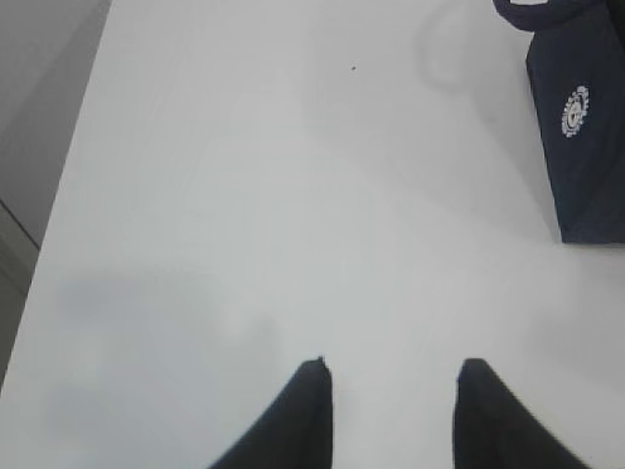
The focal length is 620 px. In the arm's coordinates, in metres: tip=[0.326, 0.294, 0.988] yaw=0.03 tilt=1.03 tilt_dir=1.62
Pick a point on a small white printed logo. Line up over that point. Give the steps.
Small white printed logo: at (573, 111)
Going straight down, the gripper lands: below the image
Offset right in the image ≈ 0.127 m
Offset up in the image ≈ 0.297 m
Image right, in the arm's axes = (cos(yaw), sin(yaw)) = (cos(0.03), sin(0.03)) = (1.000, 0.030)
Image up, in the arm's axes = (-sin(yaw), cos(yaw)) = (-0.030, 1.000)
Move = offset right * image right + offset up * image up = 0.127 * (1.000, 0.030) + 0.297 * (-0.030, 1.000) = (0.118, 0.301) m
New position = tip + move = (0.326, 0.294) + (0.118, 0.301) = (0.444, 0.595) m
Distance to move = sqrt(0.118^2 + 0.301^2) = 0.323 m
Lined up already (within 0.02 m)? 0.323 >= 0.02, so no
